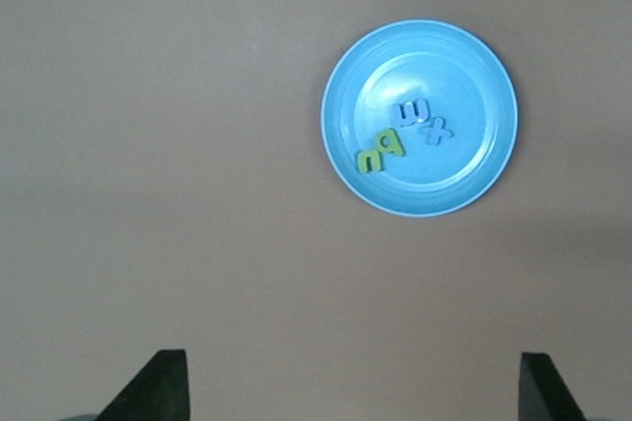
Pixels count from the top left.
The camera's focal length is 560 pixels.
To reach the blue plate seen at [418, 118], the hand has to go right.
Along the tool axis, the blue plate sits beyond the tool tip by 43.3 cm.
In the gripper frame, the blue plate's up/down displacement from the approach line is 8.0 cm up.
